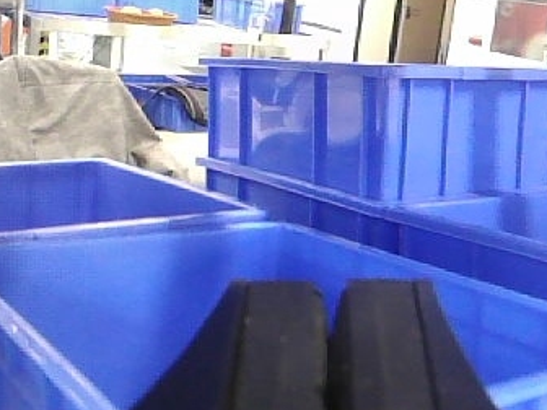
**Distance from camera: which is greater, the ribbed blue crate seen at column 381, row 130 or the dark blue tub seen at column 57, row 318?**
The ribbed blue crate is farther.

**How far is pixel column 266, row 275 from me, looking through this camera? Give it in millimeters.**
The camera is 746 millimeters from pixel column 266, row 275.

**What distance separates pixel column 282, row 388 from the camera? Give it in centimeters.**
Close to 9.5 centimeters.

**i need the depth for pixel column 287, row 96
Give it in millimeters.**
Around 999 millimeters.

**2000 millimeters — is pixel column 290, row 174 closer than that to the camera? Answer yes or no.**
Yes

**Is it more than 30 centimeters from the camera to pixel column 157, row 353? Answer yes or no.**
Yes

